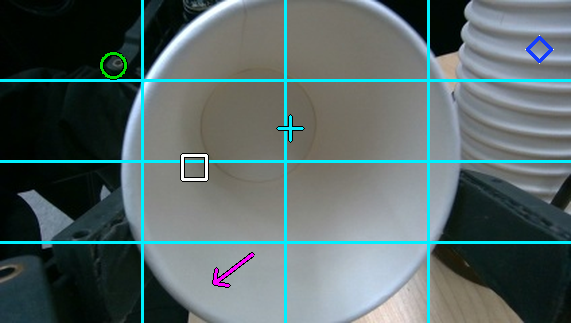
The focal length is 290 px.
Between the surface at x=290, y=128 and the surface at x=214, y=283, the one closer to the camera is the surface at x=214, y=283.
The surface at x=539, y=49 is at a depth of 12.6 centimetres.
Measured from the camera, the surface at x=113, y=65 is 13.4 centimetres away.
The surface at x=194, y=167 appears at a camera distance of 11.5 centimetres.
